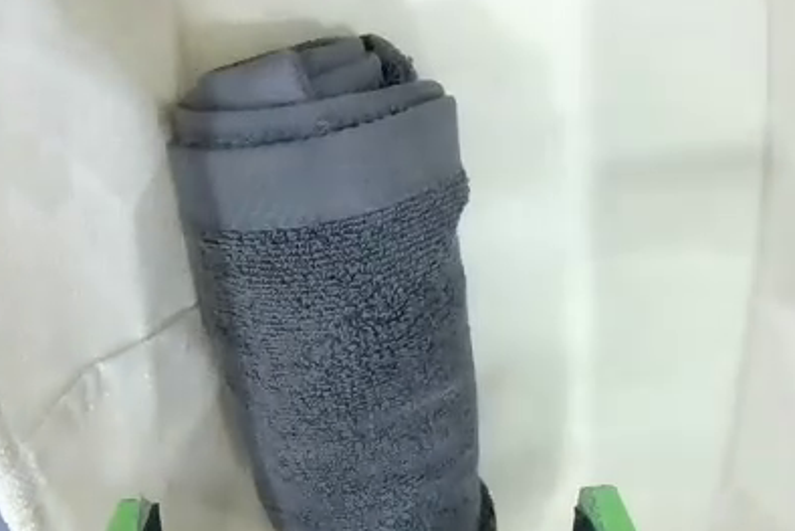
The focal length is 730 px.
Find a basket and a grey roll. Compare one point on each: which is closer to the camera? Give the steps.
Basket: at (15, 215), depth ≈ 16.2 cm
Grey roll: at (339, 398), depth ≈ 20.0 cm
Comparison: 16.2 < 20.0
Closer: basket
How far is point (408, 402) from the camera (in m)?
0.205
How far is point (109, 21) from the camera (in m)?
0.181
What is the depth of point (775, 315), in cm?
22.7
